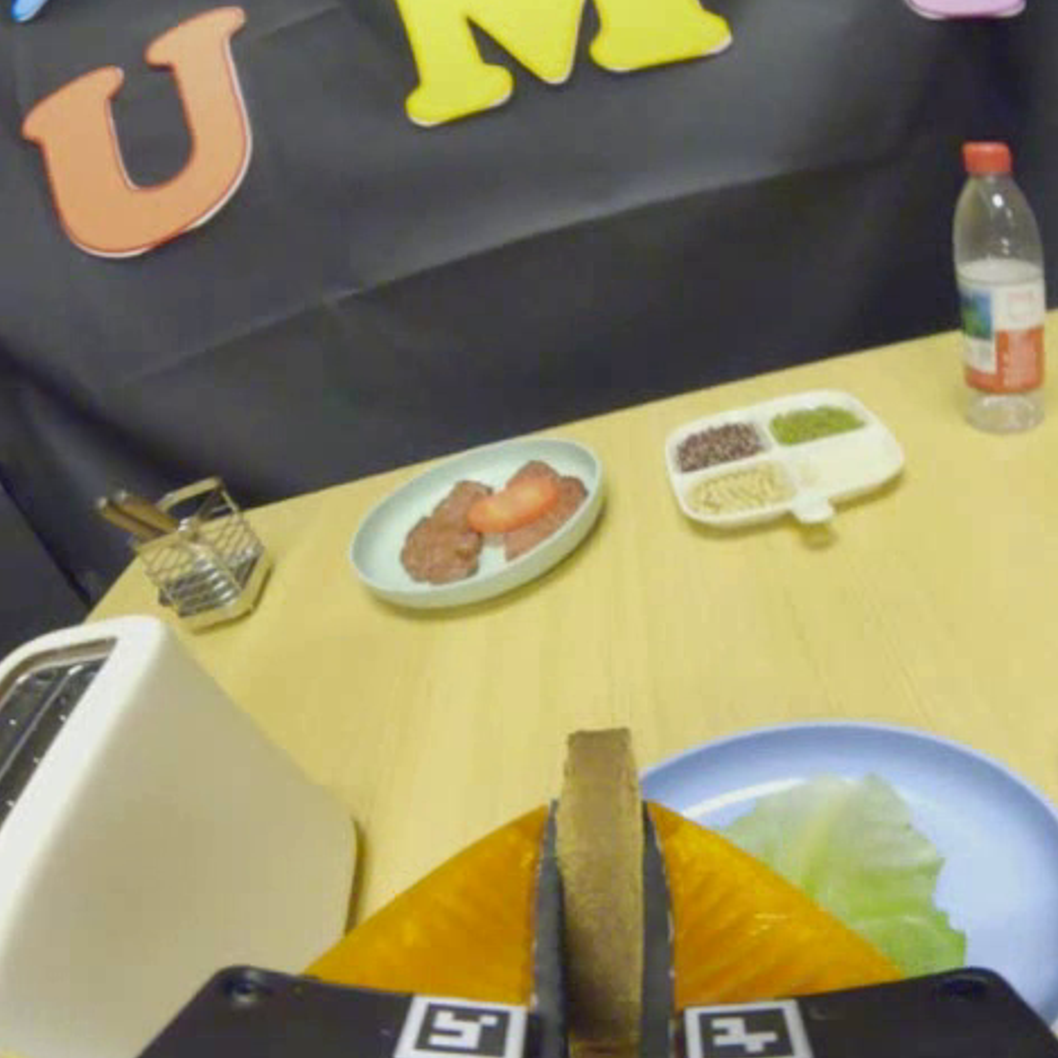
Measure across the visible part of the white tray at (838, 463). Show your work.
Real size ≈ 16.8 cm
Edges: (674, 488), (894, 438)
Size in the image = √((894 − 674)² + (488 − 438)²) = 226 px
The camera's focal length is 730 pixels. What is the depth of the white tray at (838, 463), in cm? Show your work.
Depth = focal length × real size ÷ size in the image = 730 × 16.8 ÷ 226 = 54.3 cm
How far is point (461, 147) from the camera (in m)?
0.67
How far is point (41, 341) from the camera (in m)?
0.68
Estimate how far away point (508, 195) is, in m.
0.70
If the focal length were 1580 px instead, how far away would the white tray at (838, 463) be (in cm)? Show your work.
Depth = focal length × real size ÷ size in the image = 1580 × 16.8 ÷ 226 = 117.5 cm
